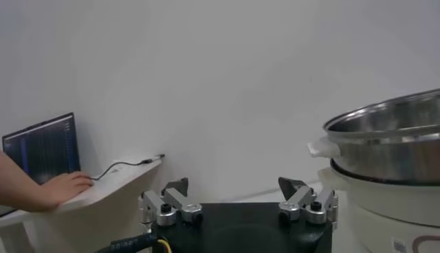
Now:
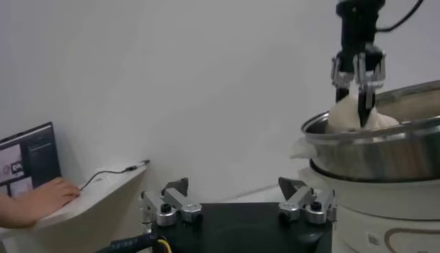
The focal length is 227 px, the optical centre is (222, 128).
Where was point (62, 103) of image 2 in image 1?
[84, 94]
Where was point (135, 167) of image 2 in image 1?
[151, 160]
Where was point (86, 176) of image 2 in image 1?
[103, 166]
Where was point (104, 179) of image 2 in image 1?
[120, 170]
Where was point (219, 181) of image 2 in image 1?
[233, 179]
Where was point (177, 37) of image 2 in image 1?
[197, 32]
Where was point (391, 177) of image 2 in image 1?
[423, 180]
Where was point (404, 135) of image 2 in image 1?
[438, 135]
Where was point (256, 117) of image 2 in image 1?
[274, 116]
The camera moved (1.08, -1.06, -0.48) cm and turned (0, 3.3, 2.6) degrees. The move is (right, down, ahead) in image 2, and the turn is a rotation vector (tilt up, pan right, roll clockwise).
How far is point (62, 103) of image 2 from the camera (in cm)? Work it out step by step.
Same point in image 1: (84, 94)
Lens distortion: small
With the camera's turn undone = (84, 94) rotated by (0, -3.3, -2.6) degrees = (64, 100)
Disparity in y = 100 - 103 = -3 px, too small to triangulate
Depth by eye: about 84.0 cm
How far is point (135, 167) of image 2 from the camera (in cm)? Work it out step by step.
Same point in image 1: (151, 160)
Lens distortion: small
With the camera's turn undone = (151, 160) rotated by (0, -3.3, -2.6) degrees = (138, 164)
Disparity in x = 138 - 135 = 3 px, too small to triangulate
Depth by eye: about 76.5 cm
